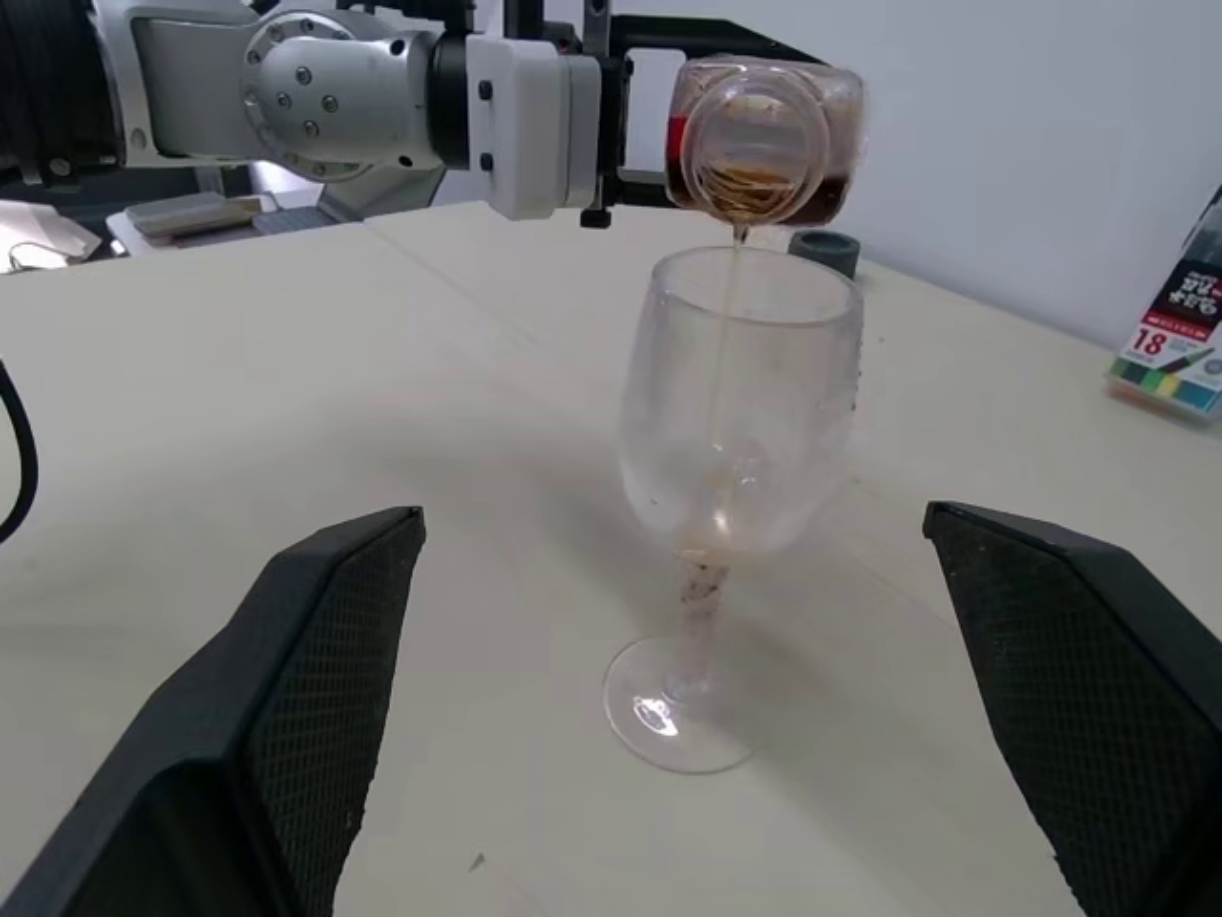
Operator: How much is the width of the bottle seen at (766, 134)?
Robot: around 5.7 cm
